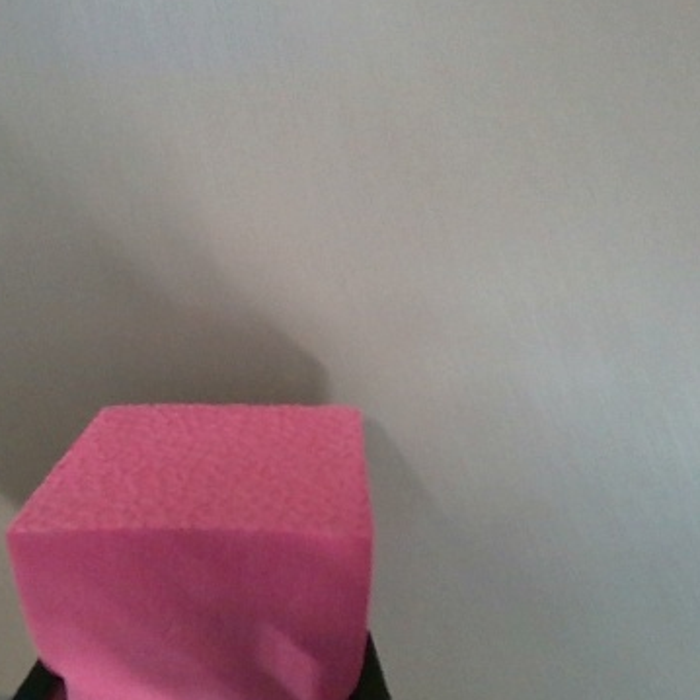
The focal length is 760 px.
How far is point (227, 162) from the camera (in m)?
0.176
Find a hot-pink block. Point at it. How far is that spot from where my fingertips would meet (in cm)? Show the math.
Where the fingertips would meet: at (214, 690), depth ≈ 16.4 cm
Hot-pink block: at (192, 550), depth ≈ 11.9 cm
Ahead = object depth − fingertip depth = 11.9 − 16.4 = -4.5 cm
Right of the fingertips ≈ -0.1 cm
Down from the fingertips ≈ -3.9 cm
Total distance = √(ahead² + right² + down²) = √((-4.5)² + (-0.1)² + (-3.9)²) = 6.0 cm
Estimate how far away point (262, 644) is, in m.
0.124
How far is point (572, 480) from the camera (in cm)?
19.1
